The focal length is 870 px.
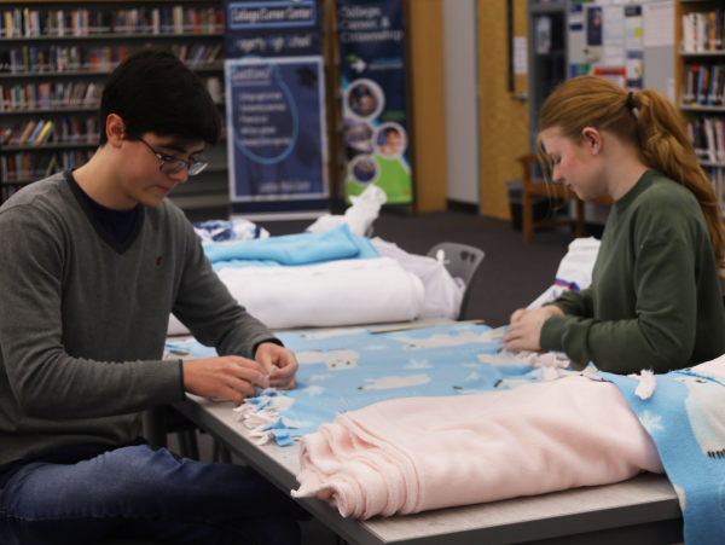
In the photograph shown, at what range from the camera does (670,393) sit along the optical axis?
116 centimetres

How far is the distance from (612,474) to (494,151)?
727cm

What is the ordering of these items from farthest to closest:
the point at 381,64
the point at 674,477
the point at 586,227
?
the point at 381,64 → the point at 586,227 → the point at 674,477

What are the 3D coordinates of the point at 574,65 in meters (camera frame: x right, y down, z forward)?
(1.71, -1.67, 7.05)

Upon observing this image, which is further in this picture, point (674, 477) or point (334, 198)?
point (334, 198)

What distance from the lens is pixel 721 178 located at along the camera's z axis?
5.70 metres

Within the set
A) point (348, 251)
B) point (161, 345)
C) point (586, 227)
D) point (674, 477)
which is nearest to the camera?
point (674, 477)

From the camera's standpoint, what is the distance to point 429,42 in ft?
28.6

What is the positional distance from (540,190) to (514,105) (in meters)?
1.36

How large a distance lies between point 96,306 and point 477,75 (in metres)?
7.24

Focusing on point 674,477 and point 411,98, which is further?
point 411,98

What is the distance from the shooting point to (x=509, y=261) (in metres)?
6.33

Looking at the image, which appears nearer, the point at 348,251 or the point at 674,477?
the point at 674,477

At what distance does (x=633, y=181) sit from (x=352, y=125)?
7.07m

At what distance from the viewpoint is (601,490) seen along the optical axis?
3.62 ft

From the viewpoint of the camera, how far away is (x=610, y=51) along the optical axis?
6.63 m

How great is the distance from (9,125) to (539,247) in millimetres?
5529

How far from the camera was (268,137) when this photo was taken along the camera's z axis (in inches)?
316

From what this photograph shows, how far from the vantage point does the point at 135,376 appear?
4.82 ft

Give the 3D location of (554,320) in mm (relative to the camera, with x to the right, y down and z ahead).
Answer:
(391, 99, 1782)

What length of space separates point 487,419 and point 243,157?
23.5ft

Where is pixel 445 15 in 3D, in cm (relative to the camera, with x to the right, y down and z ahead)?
(83, -257, 873)

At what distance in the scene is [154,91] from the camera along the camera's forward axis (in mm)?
1503
